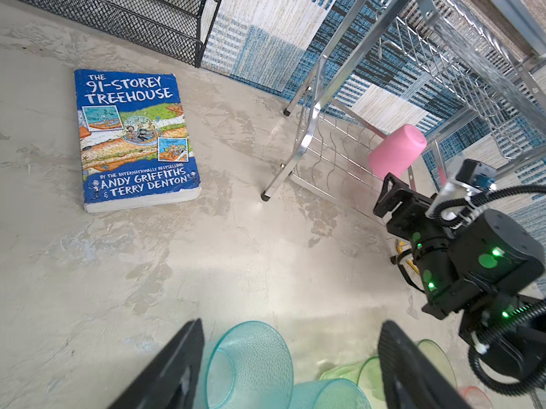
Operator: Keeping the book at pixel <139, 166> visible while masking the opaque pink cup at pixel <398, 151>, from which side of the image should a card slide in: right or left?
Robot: right
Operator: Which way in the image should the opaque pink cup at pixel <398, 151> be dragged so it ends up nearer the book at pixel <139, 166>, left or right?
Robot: left
